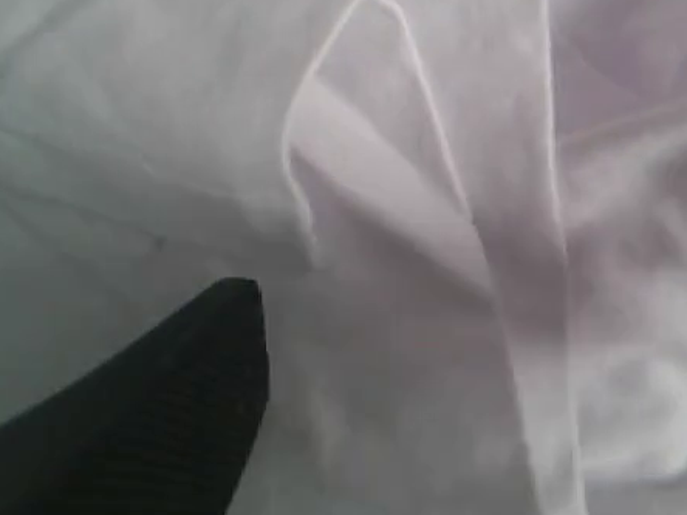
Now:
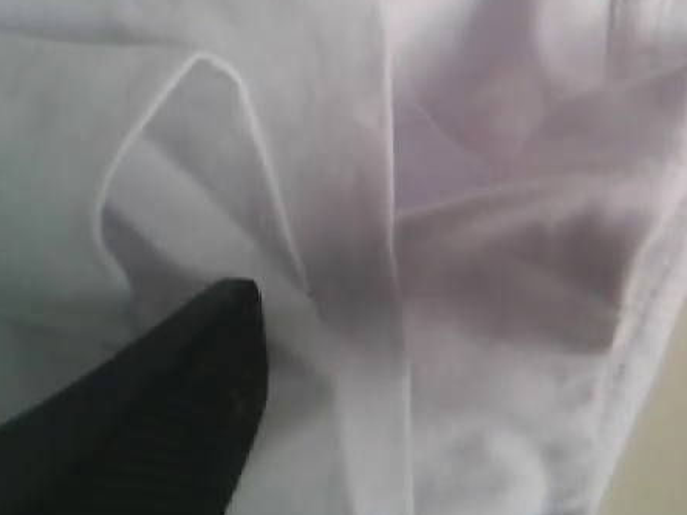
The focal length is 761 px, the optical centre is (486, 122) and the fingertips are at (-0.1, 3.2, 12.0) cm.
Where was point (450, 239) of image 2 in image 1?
[613, 161]
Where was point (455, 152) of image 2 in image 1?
[599, 82]
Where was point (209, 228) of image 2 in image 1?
[378, 161]
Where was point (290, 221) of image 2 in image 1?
[452, 152]
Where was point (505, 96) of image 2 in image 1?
[655, 23]
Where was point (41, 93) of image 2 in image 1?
[223, 34]
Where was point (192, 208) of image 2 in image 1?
[362, 141]
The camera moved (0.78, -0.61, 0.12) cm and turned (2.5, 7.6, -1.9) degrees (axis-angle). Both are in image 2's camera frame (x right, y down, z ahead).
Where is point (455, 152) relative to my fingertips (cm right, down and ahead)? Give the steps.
Same point in image 1: (599, 82)
Lens distortion: small
With the camera's turn undone = (599, 82) rotated by (-2.5, -7.6, 1.9) degrees = (498, 118)
Parallax in x = 498 - 455 = 43 px
Pixels from centre = 498 - 486 = 12 px
Depth = (focal length · move right - pixels from centre · move ahead) / parallax = (761 · 0.78 - 12 · 0.12) / 43 = (593.58 - 1.44) / 43 = 592.14 / 43 = 13.8 cm
Right of the camera = (x - centre x) · depth / focal length = (455 - 486) · 13.8 / 761 = -0.6 cm
Down from the camera = (y - centre y) · depth / focal length = (152 - 122) · 13.8 / 761 = 0.5 cm
From the fingertips = (right, down, depth) - fingertips = (-0.6, 0.5, 13.8) - (-0.1, 3.2, 12.0) = (-0.5, -2.7, 1.8) cm
Between the fingers? no
